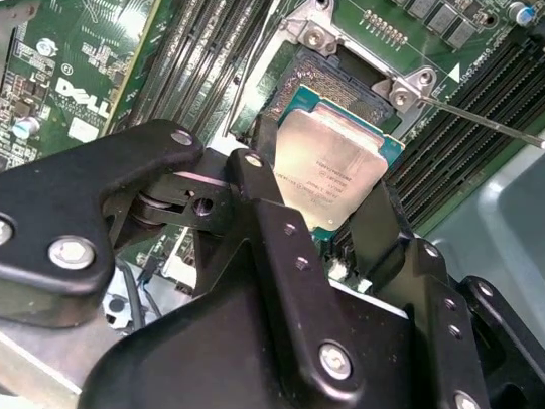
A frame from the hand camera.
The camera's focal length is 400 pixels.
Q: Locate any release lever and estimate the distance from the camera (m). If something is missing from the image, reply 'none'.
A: (484, 121), 0.132 m
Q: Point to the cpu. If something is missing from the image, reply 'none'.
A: (338, 162)
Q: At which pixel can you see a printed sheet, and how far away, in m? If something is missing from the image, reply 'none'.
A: none
